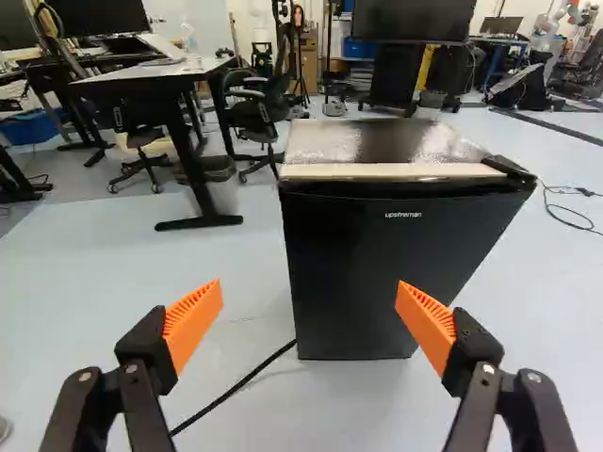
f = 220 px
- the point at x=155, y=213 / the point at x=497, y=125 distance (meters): 4.48
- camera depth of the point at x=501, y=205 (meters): 0.42
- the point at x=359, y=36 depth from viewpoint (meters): 2.75
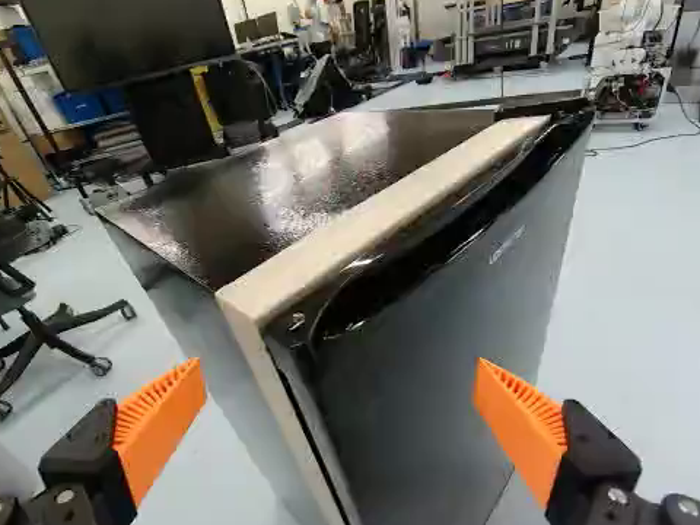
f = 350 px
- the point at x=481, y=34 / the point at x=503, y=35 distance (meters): 0.34
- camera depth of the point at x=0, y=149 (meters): 3.45
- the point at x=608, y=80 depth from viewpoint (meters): 2.69
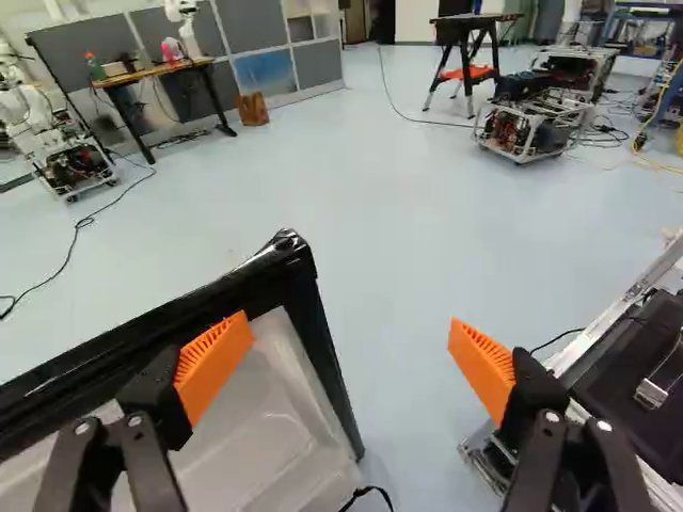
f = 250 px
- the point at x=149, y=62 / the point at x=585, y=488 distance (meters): 3.81
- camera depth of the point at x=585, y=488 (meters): 0.10
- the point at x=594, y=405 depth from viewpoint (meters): 0.33
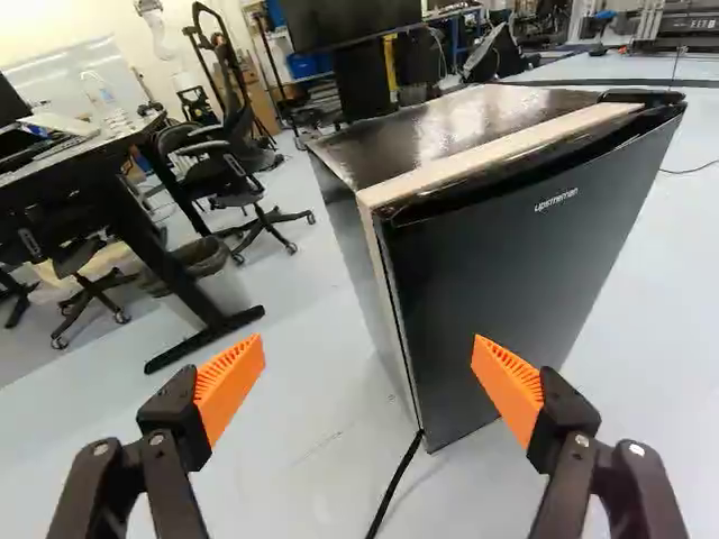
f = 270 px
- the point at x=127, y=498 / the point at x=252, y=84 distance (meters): 5.10
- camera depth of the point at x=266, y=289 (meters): 1.45
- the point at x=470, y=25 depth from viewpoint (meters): 5.01
